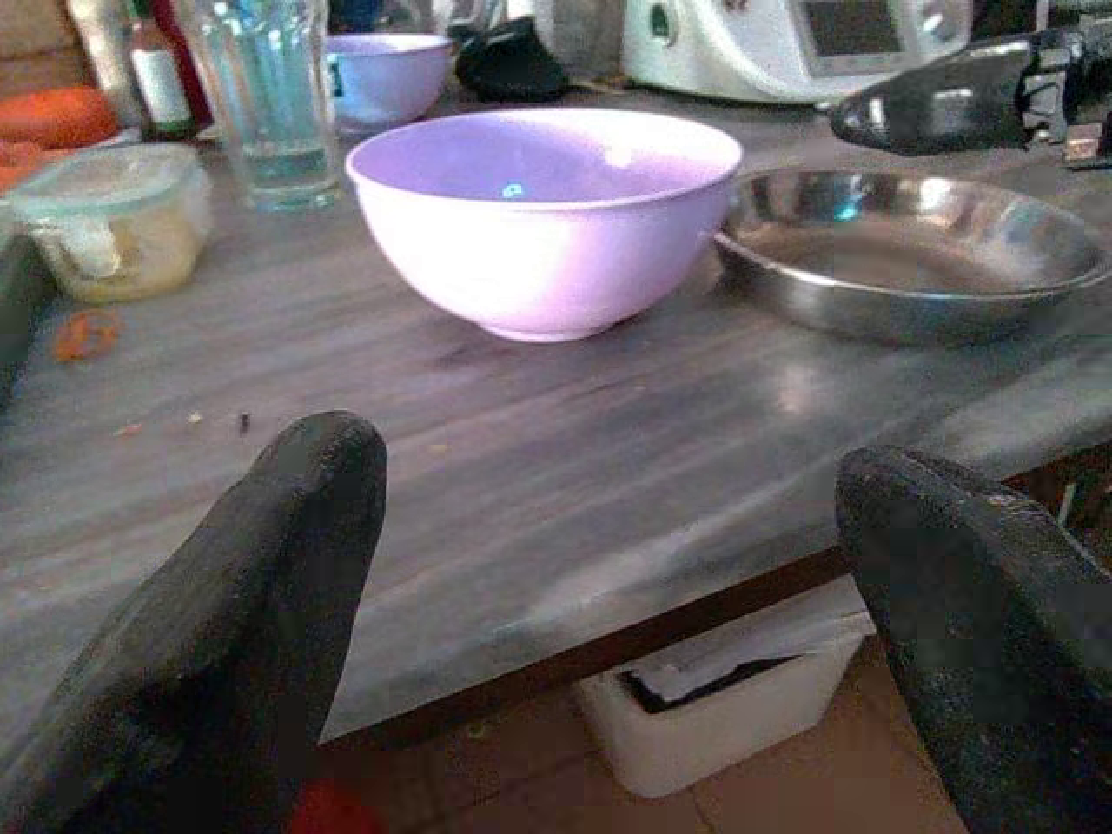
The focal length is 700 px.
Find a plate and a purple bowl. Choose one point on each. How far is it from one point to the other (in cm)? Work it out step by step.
Plate: pixel (904, 252), depth ≈ 30.9 cm
Purple bowl: pixel (542, 209), depth ≈ 19.6 cm
Offset across the image ≈ 15.7 cm
Depth offset = 30.9 - 19.6 = 11.3 cm
Total distance = √(offset across the image² + depth offset²) = √(15.7² + 11.3²) = 19.3 cm
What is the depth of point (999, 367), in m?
0.238
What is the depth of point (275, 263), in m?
0.338
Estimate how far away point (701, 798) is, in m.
0.842
